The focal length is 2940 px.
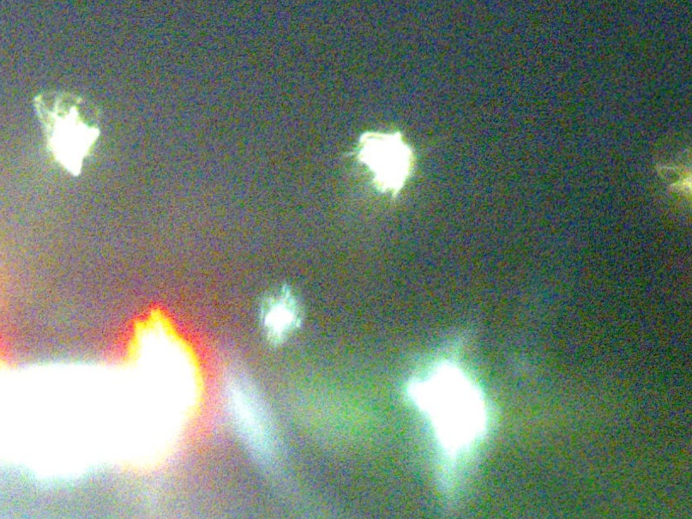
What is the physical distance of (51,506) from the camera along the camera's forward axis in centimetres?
1791

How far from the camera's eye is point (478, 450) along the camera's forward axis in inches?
838

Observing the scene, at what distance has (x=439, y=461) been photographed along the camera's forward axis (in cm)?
2122

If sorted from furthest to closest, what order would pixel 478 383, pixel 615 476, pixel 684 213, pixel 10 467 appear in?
pixel 684 213 → pixel 615 476 → pixel 478 383 → pixel 10 467

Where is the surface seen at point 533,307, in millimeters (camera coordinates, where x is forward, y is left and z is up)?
(47407, -3017, -764)

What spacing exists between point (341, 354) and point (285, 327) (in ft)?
3.86

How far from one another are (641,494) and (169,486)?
7032 millimetres

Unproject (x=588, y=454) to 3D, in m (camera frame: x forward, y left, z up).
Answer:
(29.19, -2.39, -1.91)

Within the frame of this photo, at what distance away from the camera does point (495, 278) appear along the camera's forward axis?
47576 millimetres

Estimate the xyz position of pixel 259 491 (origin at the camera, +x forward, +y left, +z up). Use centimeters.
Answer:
(1833, 54, -144)

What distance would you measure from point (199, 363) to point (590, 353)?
29.1 m

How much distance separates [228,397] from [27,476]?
132 centimetres

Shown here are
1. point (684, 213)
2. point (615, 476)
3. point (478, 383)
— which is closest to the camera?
point (478, 383)

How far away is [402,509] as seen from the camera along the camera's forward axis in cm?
2182

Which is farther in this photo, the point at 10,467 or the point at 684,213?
the point at 684,213

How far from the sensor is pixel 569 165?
48.5 meters

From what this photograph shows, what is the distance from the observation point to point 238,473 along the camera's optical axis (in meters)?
18.0

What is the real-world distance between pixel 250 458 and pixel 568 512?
4.29 meters

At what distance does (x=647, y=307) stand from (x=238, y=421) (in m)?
30.4

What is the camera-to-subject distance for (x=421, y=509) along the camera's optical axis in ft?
70.2

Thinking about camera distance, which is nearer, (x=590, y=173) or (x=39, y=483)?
(x=39, y=483)

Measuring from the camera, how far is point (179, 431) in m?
18.0
